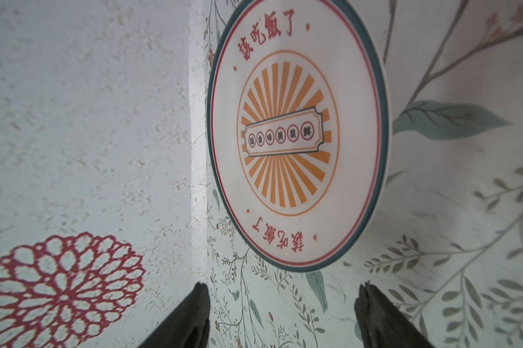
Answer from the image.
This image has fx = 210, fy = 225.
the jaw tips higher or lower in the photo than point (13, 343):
higher
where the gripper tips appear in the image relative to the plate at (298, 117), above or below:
below
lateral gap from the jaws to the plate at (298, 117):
0.9 cm to the right
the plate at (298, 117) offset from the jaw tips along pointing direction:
8.2 cm
